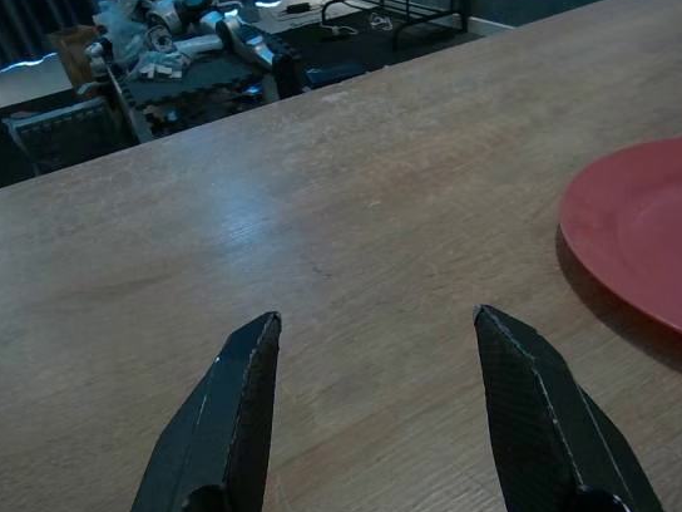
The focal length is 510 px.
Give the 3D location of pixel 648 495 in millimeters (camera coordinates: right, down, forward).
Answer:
(39, 30, 65)

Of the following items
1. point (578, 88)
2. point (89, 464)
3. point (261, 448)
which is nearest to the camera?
point (261, 448)

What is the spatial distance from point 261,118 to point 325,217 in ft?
0.619

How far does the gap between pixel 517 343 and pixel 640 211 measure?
238mm

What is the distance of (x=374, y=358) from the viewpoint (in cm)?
22.9

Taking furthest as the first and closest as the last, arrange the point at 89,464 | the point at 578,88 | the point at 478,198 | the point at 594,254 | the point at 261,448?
the point at 578,88 → the point at 478,198 → the point at 594,254 → the point at 89,464 → the point at 261,448

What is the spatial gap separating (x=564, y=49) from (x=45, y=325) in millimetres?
502

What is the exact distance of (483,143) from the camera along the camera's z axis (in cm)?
37.5

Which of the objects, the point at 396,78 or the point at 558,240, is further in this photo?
the point at 396,78

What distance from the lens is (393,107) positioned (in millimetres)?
454

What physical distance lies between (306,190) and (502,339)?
276 mm

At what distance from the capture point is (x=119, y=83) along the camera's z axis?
155.6 centimetres

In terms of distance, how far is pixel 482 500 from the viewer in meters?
0.174

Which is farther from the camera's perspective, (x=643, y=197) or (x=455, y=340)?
(x=643, y=197)

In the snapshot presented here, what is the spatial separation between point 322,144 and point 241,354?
0.339 meters

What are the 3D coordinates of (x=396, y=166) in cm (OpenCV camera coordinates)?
(3.9, -6.3, 36.6)

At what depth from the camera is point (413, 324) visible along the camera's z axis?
242 millimetres

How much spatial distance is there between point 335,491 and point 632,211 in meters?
0.218

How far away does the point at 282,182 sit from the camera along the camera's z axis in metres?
0.371

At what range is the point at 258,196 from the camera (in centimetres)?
35.8

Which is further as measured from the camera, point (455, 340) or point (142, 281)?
point (142, 281)

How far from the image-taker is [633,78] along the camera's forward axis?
42.9 centimetres

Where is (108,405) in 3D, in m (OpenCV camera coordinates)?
(-0.104, 0.067, 0.230)
